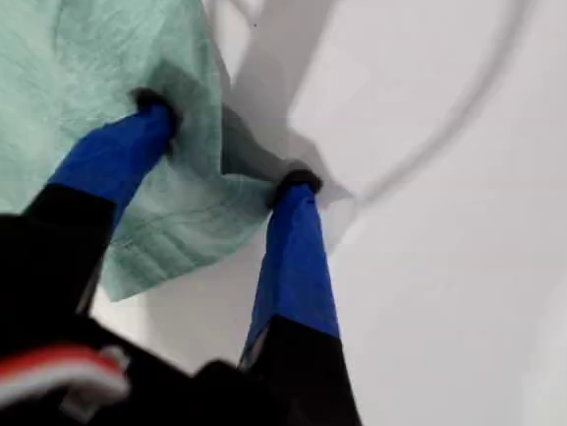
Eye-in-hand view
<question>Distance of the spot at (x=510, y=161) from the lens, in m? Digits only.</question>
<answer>0.159</answer>
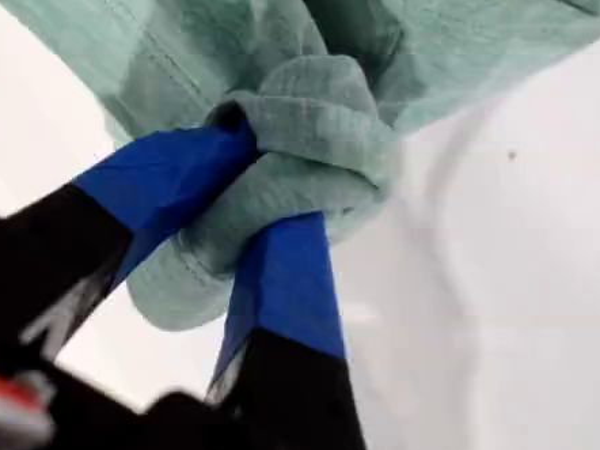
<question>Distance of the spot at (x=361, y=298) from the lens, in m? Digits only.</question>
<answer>0.255</answer>
